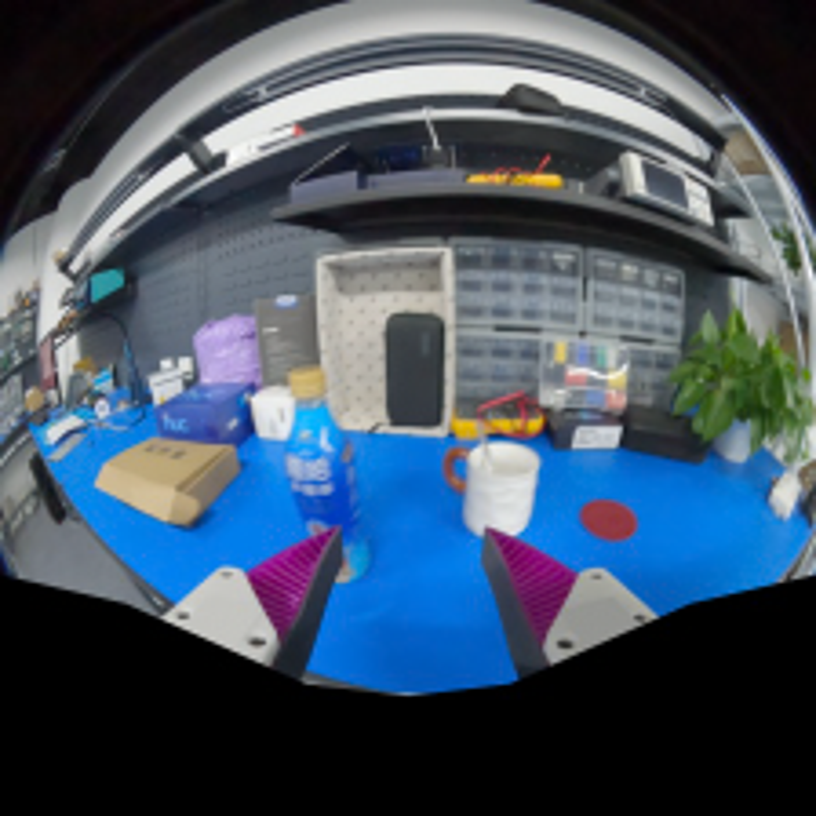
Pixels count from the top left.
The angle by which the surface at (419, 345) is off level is 89°.
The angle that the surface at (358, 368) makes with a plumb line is 0°.
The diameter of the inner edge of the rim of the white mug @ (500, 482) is 7.4 cm.
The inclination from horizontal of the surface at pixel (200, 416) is 85°.
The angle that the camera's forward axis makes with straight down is 69°.
